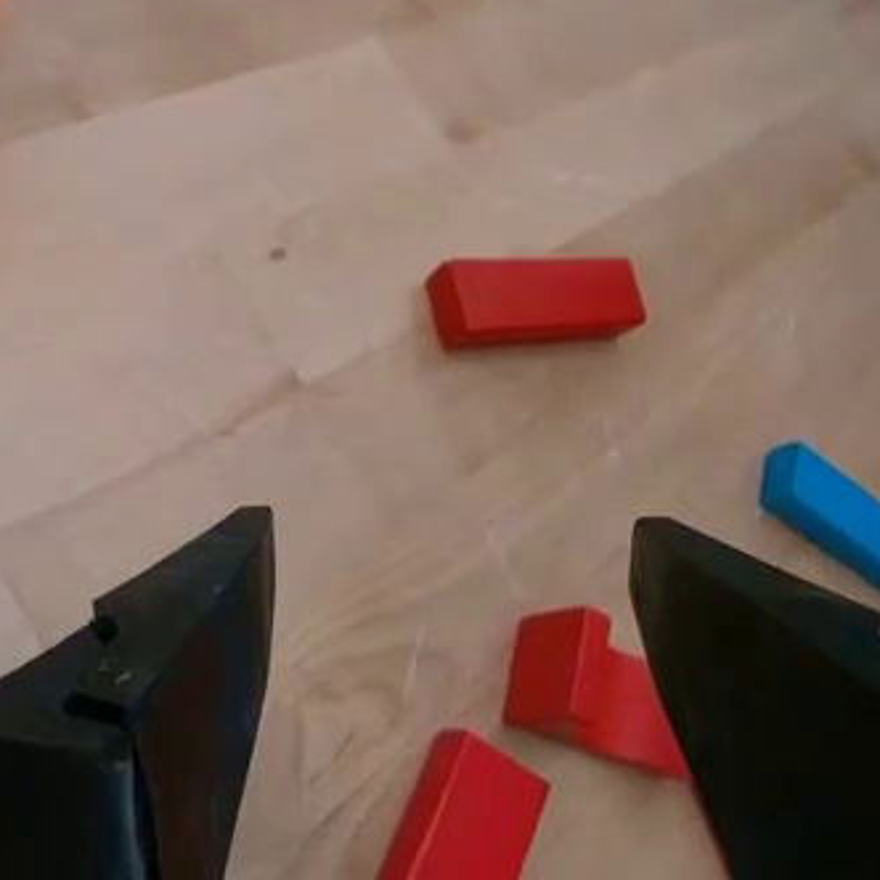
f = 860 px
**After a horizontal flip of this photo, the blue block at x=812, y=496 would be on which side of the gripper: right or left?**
Left

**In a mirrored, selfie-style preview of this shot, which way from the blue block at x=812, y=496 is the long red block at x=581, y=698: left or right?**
Right

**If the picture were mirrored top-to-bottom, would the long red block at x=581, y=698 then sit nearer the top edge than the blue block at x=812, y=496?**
Yes

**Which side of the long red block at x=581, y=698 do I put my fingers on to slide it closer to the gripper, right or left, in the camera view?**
Right

